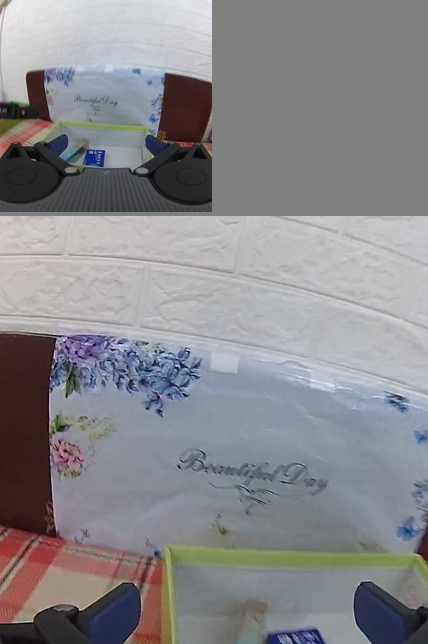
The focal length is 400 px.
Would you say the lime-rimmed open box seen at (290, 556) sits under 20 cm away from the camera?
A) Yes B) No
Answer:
B) No
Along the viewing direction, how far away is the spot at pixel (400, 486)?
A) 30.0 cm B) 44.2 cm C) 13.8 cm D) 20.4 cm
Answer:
B) 44.2 cm
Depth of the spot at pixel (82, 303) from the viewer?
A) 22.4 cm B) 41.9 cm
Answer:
B) 41.9 cm
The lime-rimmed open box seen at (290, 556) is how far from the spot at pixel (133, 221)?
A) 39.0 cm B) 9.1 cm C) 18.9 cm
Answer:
A) 39.0 cm
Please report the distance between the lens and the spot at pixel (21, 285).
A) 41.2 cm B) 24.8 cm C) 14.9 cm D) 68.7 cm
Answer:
A) 41.2 cm
